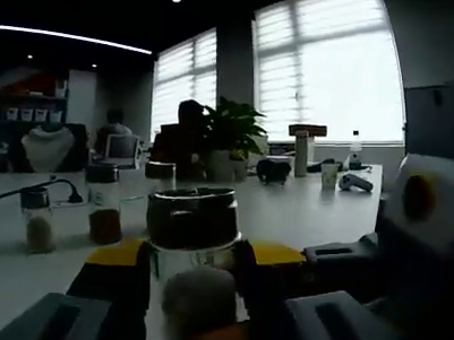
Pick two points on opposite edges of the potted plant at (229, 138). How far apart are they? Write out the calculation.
Actual span ~ 21.8 cm
Opposite edges: (207, 139), (255, 138)
Apparent span = sqrt((255 - 207)**2 + (139 - 138)**2) = 48 px
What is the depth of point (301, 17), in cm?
233.6
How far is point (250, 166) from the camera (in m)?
1.188
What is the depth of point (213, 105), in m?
3.356
